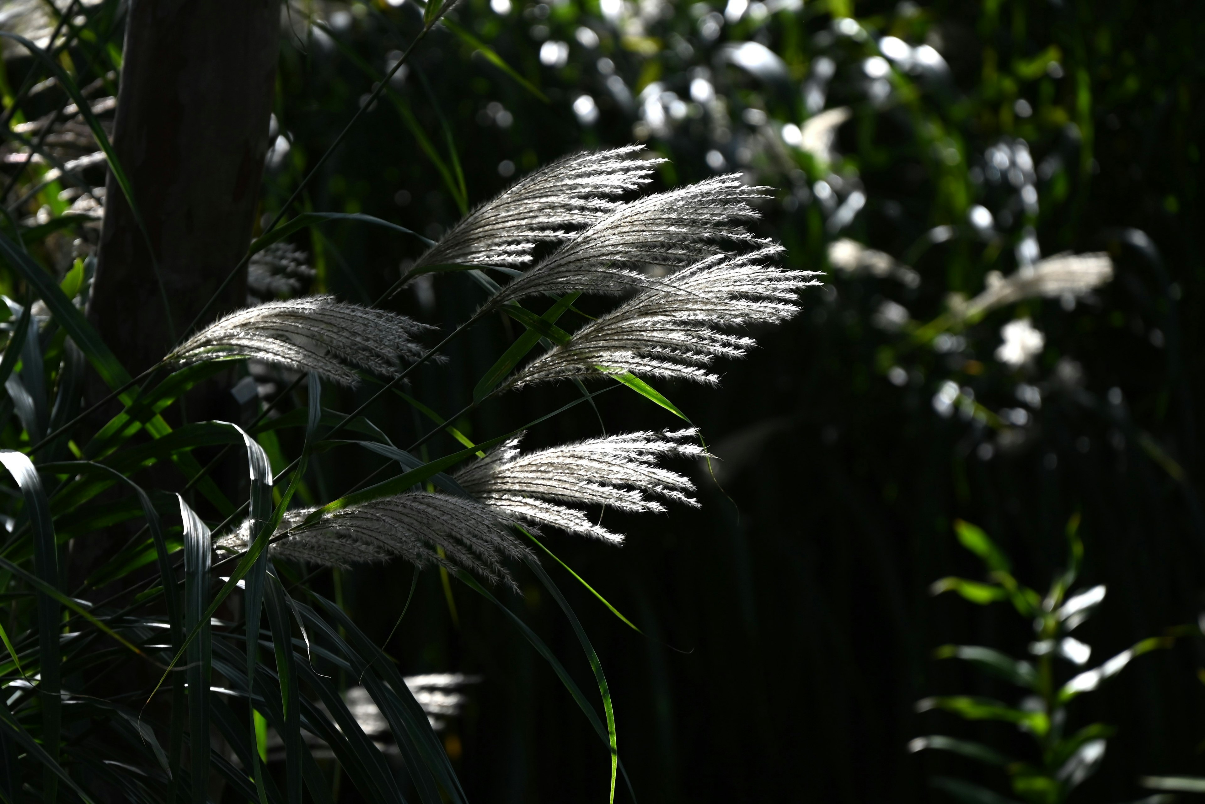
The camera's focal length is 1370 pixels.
In camera coordinates, the white feathery plume @ [678, 323] has a depth of 1135 mm.
Tip to tip, the dry seed head @ [398, 535] measures about 246 mm.
At its longest, the white feathery plume @ [678, 323] measures roughly 264 mm.
To grasp the white feathery plume @ [678, 323], the gripper must open about 85 mm.
